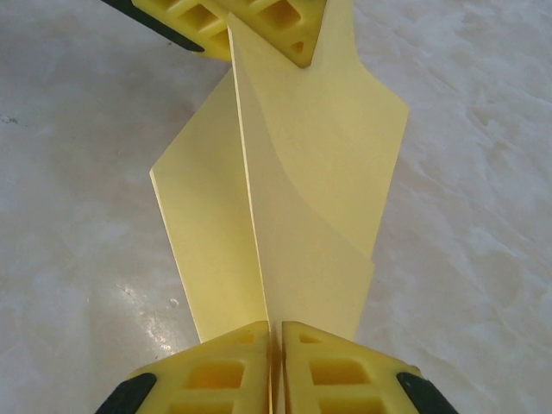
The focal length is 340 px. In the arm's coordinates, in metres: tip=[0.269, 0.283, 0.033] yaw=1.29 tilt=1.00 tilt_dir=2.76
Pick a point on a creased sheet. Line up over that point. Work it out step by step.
Creased sheet: at (302, 172)
Where the gripper would land: (266, 352)
Offset right in the picture ≈ 0.009 m
Offset up in the picture ≈ 0.058 m
Picture right, in the arm's axes = (cos(yaw), sin(yaw)) = (cos(1.29), sin(1.29)) = (0.277, 0.961)
Picture up, in the arm's axes = (-sin(yaw), cos(yaw)) = (-0.961, 0.277)
Move = offset right × picture right + offset up × picture up = 0.009 × (0.277, 0.961) + 0.058 × (-0.961, 0.277) = (-0.053, 0.025) m
Goal = tip + move = (0.269, 0.283) + (-0.053, 0.025) = (0.216, 0.308) m
Distance to move = √((-0.053)² + 0.025²) = 0.059 m
Already lined up (within 0.02 m)? 0.059 ≥ 0.02, so no
